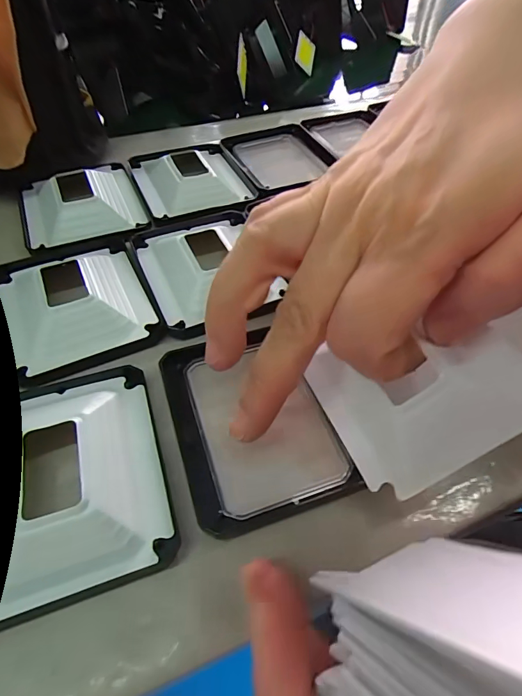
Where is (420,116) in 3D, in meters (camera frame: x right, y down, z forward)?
(0.052, -0.076, 0.131)

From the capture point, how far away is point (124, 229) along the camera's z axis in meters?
0.232

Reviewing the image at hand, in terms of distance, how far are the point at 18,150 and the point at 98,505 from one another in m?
0.212

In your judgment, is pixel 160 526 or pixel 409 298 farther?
pixel 160 526

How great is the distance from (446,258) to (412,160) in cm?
3.2

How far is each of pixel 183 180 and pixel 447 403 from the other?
7.93 inches

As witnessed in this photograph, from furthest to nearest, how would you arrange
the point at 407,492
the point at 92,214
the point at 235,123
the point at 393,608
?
the point at 235,123
the point at 92,214
the point at 407,492
the point at 393,608

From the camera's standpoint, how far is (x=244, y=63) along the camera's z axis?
0.345m

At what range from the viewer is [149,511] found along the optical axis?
0.442 ft

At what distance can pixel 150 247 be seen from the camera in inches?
8.86

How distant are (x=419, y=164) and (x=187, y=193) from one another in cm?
16.2

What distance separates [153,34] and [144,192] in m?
0.227

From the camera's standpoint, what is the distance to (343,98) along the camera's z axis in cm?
53.7

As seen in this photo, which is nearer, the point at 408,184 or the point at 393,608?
the point at 393,608

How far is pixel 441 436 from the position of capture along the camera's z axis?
12.5 centimetres

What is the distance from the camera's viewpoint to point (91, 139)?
0.920 ft

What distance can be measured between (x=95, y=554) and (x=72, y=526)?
0.012m

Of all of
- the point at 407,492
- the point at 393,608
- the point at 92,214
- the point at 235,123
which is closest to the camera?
the point at 393,608

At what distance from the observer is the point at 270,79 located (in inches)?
16.11

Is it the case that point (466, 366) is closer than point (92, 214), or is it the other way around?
point (466, 366)

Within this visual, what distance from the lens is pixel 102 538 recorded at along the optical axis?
127 mm

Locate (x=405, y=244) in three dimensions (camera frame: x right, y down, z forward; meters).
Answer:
(0.040, -0.029, 0.112)

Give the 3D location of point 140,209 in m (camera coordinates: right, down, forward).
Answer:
(-0.073, -0.084, 0.245)
